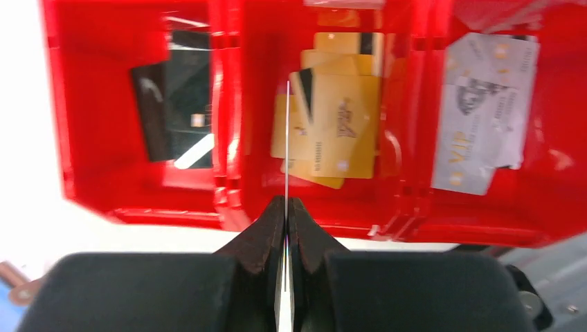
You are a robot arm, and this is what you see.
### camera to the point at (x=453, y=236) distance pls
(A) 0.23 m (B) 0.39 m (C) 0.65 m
A

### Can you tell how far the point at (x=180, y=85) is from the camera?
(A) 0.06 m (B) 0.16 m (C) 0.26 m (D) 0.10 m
C

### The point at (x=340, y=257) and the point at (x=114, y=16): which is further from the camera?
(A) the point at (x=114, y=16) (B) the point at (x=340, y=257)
A

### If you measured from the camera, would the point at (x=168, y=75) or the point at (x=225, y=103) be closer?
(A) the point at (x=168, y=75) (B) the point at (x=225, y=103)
B

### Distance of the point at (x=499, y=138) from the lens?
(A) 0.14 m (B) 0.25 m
B

